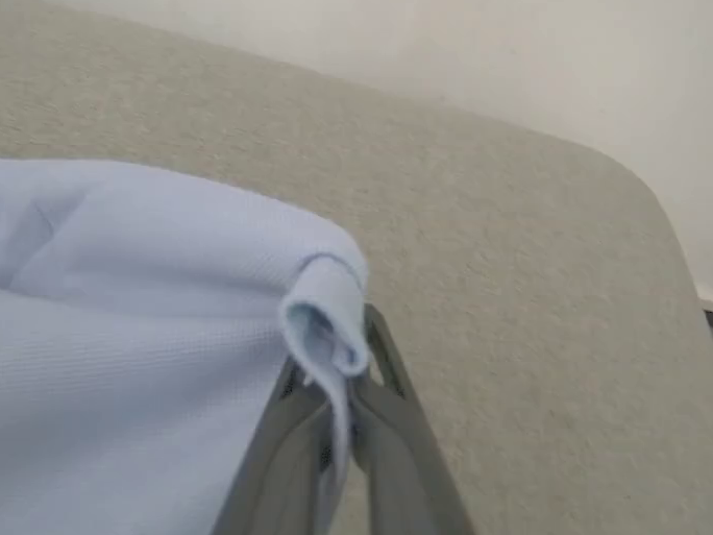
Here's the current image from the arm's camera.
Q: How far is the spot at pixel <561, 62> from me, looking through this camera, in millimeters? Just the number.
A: 504
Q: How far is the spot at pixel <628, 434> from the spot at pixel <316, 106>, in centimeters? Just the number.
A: 28
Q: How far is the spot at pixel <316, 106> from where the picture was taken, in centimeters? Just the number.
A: 36
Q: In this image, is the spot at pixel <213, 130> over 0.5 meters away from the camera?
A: No.
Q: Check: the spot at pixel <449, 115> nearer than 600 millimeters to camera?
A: Yes.
